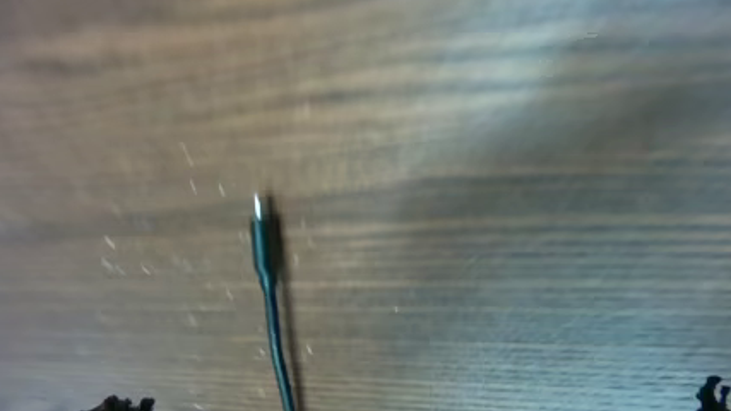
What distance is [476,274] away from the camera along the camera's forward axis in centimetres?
18.6

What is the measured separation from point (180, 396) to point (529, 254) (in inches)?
6.73

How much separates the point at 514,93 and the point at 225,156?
10.9 cm

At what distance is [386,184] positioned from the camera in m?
0.19

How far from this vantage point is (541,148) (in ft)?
0.55

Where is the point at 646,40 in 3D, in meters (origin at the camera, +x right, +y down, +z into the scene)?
(0.079, -0.046, 0.150)

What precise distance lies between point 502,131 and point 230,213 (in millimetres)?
109

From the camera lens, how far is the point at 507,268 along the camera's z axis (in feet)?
0.59

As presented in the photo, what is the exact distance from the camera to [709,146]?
5.86 inches

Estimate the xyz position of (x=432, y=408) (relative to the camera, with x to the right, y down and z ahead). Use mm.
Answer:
(25, 76, 205)

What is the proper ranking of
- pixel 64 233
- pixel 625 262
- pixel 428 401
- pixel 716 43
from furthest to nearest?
pixel 64 233
pixel 428 401
pixel 625 262
pixel 716 43

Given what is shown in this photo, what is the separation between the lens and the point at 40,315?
0.28m

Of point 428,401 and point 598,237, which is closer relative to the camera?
point 598,237

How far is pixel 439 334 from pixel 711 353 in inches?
3.50

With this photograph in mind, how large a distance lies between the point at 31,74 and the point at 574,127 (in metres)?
0.21

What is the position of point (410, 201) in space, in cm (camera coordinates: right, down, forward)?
(1.6, -0.1, 18.9)

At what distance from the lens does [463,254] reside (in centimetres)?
18.6

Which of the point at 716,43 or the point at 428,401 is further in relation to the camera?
the point at 428,401

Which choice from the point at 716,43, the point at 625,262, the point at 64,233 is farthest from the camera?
the point at 64,233

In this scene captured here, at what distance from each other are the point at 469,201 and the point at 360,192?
1.54 inches

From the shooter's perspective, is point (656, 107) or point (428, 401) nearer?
point (656, 107)

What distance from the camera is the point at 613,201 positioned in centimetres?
16.3

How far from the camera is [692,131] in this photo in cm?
15.0
